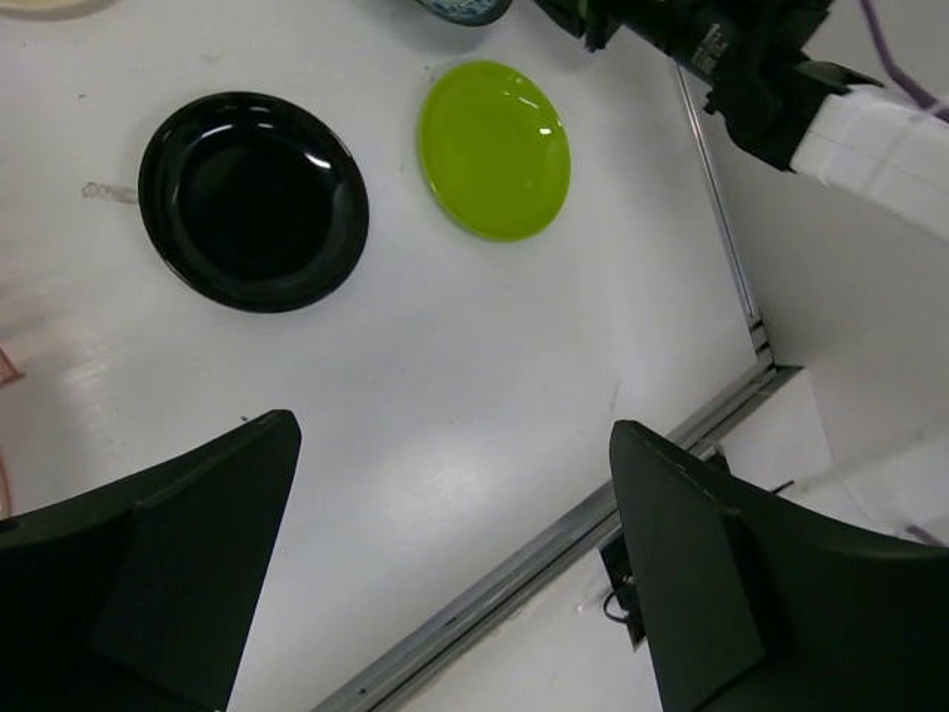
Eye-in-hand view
1. How far is the fingertip position from the black plate located at (x=255, y=200)?
Approximately 31.6 centimeters
